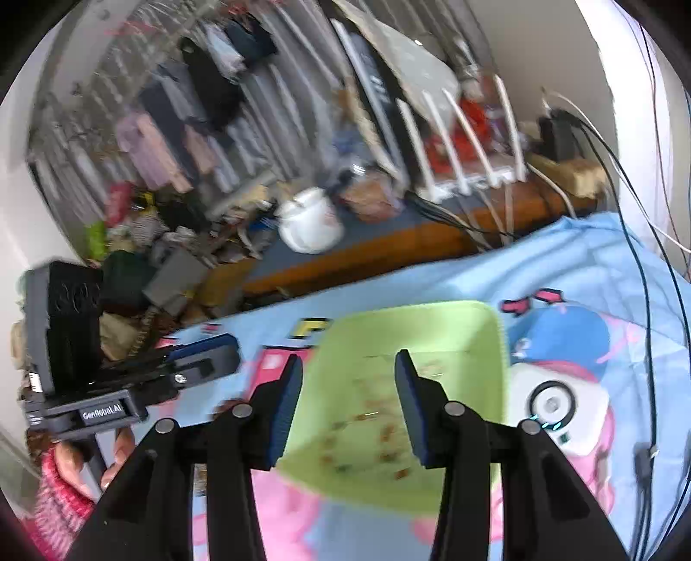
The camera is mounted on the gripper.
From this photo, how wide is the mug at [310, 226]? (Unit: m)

Best guess: 0.100 m.

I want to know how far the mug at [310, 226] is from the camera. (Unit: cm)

Looks like 41.1 cm.

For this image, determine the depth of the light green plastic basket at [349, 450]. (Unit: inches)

Depth: 8.1 in.

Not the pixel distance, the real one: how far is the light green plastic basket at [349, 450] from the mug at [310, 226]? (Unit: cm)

32.6 cm

